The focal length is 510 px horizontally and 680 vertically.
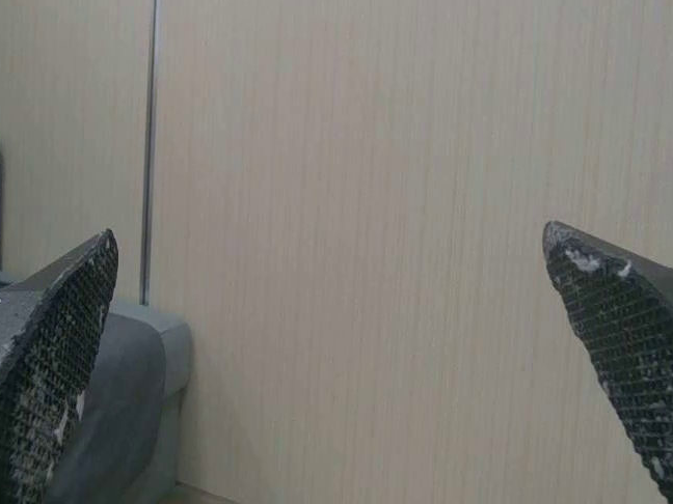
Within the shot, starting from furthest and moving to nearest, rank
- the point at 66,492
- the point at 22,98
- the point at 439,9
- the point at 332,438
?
1. the point at 22,98
2. the point at 332,438
3. the point at 439,9
4. the point at 66,492

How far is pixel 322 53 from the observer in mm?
827

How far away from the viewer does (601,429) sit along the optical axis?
75.9 centimetres

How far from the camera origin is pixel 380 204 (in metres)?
0.82

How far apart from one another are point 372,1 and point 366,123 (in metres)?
0.14

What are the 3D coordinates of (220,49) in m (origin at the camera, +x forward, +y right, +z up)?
(0.883, -0.207, 0.272)

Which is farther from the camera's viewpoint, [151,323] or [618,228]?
[151,323]

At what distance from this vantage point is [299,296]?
88.2 cm

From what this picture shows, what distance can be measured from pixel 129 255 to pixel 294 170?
15.20 inches

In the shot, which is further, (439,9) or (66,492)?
(439,9)

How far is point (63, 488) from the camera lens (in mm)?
650

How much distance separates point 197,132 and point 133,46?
7.64 inches

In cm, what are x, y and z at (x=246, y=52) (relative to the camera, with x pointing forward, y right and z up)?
(86.9, -15.7, 26.3)

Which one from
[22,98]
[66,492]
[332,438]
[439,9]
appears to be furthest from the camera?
[22,98]

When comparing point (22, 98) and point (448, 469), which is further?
point (22, 98)

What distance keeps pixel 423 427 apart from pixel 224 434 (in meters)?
0.37

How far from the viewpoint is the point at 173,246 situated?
952 mm

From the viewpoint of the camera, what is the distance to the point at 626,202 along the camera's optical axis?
72.0 cm

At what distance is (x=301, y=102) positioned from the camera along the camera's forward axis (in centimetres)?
84.7

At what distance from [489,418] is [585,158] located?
317 mm

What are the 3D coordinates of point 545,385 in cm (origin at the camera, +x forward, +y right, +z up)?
(77.6, 30.2, -14.5)

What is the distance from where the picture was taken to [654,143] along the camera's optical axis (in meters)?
0.70

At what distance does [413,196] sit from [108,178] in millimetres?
609
